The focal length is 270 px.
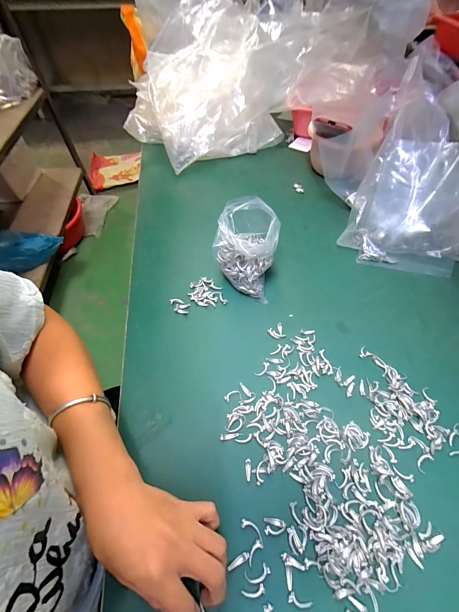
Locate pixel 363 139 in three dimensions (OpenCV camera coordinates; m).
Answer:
(0.254, -0.315, 0.519)

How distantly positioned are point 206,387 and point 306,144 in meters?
0.673

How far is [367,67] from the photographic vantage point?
0.626m

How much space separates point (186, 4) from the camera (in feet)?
1.857

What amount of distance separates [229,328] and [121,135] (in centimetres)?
212.3

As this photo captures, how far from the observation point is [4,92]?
1.186m

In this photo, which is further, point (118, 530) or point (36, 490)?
point (118, 530)

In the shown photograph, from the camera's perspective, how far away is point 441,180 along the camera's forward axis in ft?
1.371

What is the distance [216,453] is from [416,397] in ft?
0.833

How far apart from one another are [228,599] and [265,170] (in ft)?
2.288

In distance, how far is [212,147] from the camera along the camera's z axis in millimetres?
603

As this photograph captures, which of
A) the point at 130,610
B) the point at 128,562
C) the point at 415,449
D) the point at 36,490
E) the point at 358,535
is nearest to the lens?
the point at 36,490

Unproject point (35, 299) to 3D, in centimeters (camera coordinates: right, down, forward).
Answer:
(-21.3, -0.7, 30.0)

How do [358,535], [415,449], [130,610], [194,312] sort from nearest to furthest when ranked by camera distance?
[130,610], [358,535], [415,449], [194,312]

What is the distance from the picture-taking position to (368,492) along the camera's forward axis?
28.1 centimetres

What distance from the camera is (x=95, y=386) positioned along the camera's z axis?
0.303 meters

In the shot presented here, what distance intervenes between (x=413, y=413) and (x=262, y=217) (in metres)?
0.328

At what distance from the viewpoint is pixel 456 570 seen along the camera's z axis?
24.9 centimetres

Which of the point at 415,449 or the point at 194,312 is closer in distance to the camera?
the point at 415,449

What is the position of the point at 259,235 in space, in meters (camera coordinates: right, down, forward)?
(0.048, -0.112, 0.431)

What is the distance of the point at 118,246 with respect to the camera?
1475mm

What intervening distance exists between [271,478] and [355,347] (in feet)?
0.659

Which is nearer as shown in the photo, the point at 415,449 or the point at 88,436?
the point at 88,436
